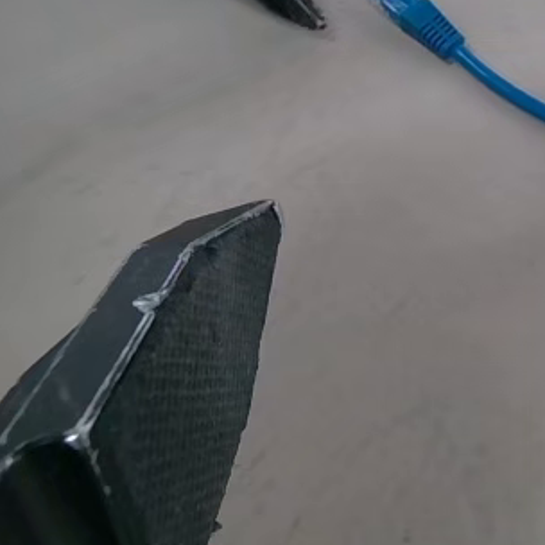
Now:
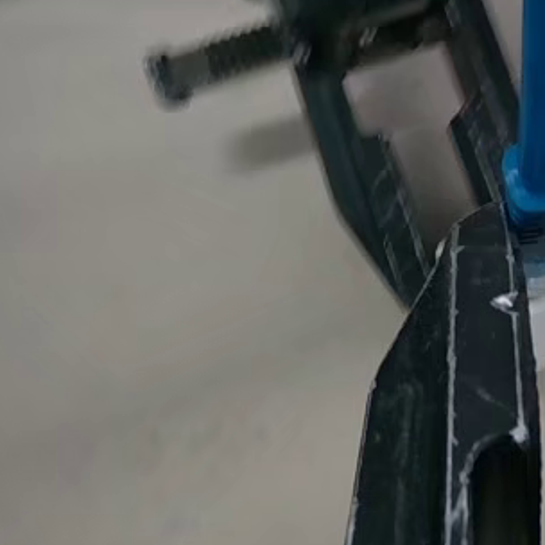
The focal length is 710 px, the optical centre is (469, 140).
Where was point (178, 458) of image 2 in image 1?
[279, 58]
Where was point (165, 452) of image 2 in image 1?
[269, 57]
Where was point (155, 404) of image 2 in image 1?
[250, 37]
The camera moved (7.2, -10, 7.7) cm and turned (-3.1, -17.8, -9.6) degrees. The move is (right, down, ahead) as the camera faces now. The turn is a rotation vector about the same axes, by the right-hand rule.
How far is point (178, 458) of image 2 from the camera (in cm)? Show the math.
Match in image 1: (279, 58)
Lens distortion: small
Without the rotation = (279, 58) rotated by (3.1, 17.8, 9.6) degrees = (521, 10)
Parallax in y = 10 − 458 = -448 px
Pixels from centre = 10 − 140 = -130 px
Depth = (focal length × move down − pixels from centre × move ahead) / parallax = (710 × (-10) − (-130) × 7.7) / (-448) = (-7100 − (-1001)) / (-448) = -6099 / (-448) = 13.6 cm
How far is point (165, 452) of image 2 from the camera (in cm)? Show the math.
Match in image 1: (269, 57)
Lens distortion: small
Without the rotation = (269, 57) rotated by (3.1, 17.8, 9.6) degrees = (512, 8)
Parallax in y = 8 − 452 = -444 px
Pixels from centre = 8 − 140 = -132 px
Depth = (focal length × move down − pixels from centre × move ahead) / parallax = (710 × (-10) − (-132) × 7.7) / (-444) = (-7100 − (-1016.4)) / (-444) = -6083.6 / (-444) = 13.7 cm
